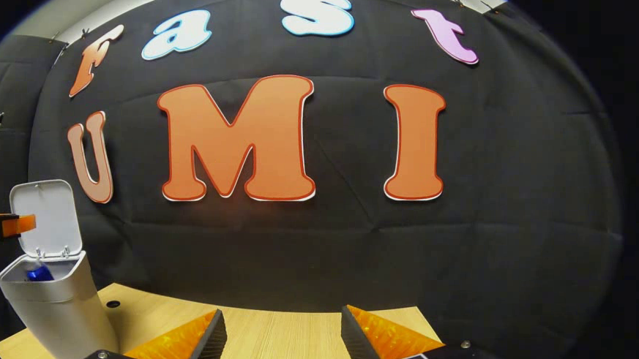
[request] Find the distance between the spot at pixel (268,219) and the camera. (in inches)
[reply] 20.2 in.
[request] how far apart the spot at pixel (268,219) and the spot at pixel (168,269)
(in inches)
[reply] 14.3 in.
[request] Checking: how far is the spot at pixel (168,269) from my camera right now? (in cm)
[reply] 52.3 cm.
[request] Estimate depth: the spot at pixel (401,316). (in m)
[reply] 0.564 m.
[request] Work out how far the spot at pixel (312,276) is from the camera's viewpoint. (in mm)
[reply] 551 mm.
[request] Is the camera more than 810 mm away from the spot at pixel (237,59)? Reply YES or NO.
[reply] NO.
